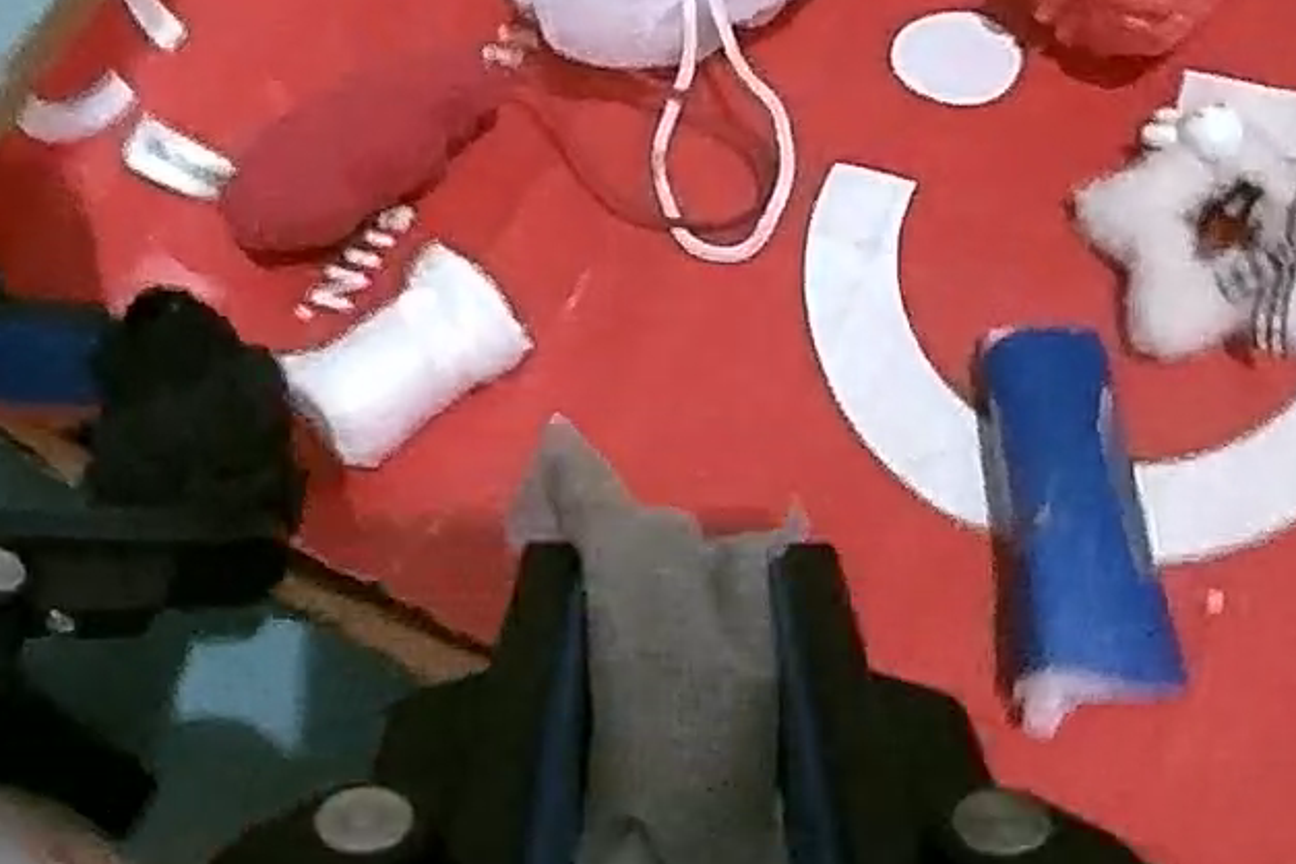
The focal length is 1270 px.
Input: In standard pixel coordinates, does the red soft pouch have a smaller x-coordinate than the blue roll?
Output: Yes
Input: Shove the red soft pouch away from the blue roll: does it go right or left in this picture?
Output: Left
